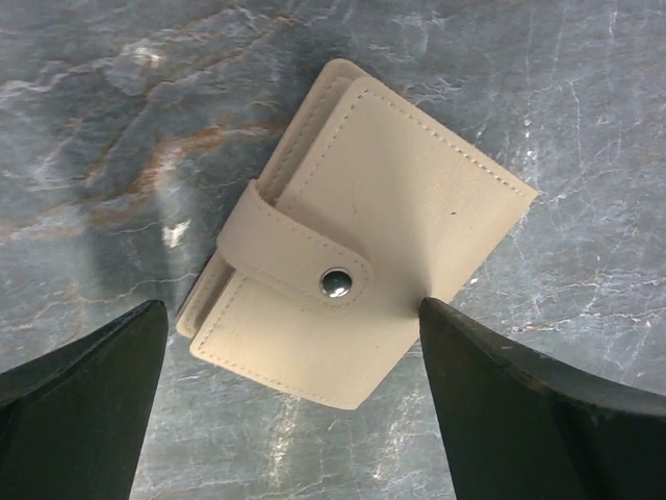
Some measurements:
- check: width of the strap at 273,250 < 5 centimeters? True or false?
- True.
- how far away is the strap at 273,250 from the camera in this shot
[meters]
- Maybe 0.131 meters.
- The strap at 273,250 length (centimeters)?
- It's 4.8 centimeters long.
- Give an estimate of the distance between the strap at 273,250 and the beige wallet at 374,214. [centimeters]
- About 3.2 centimeters.
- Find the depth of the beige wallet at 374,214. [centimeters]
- The beige wallet at 374,214 sits about 13.5 centimeters away.
